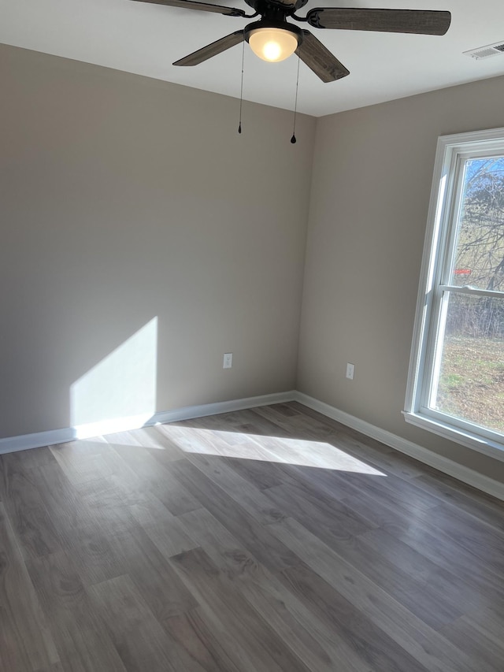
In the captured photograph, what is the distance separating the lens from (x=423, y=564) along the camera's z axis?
2260mm

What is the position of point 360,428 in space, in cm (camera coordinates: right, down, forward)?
(80, 68, 374)

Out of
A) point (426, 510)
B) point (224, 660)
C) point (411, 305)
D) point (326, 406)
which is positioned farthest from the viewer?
point (326, 406)

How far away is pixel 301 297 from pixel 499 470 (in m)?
2.00

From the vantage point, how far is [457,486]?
9.77 ft

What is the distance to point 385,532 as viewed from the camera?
2488 millimetres

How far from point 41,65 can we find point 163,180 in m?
0.93

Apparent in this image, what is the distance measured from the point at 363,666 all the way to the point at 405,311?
2191 mm

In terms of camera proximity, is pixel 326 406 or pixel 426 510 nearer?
pixel 426 510

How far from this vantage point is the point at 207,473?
296 centimetres

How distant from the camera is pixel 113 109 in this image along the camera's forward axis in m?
3.11

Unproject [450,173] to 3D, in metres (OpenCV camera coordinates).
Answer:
(1.20, -0.98, 3.07)

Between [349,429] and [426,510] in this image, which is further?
[349,429]

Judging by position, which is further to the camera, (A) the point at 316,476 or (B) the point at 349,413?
(B) the point at 349,413

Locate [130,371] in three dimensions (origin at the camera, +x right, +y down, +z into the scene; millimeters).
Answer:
(-831, 242, 3471)

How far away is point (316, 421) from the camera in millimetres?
3896

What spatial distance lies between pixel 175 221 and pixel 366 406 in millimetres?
1897

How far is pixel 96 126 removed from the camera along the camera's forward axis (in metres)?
3.07

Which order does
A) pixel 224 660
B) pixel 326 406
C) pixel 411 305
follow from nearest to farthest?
pixel 224 660, pixel 411 305, pixel 326 406

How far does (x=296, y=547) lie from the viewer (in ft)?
7.63

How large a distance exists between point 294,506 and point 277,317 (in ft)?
5.88

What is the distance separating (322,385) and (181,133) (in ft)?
7.08

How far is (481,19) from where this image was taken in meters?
2.06
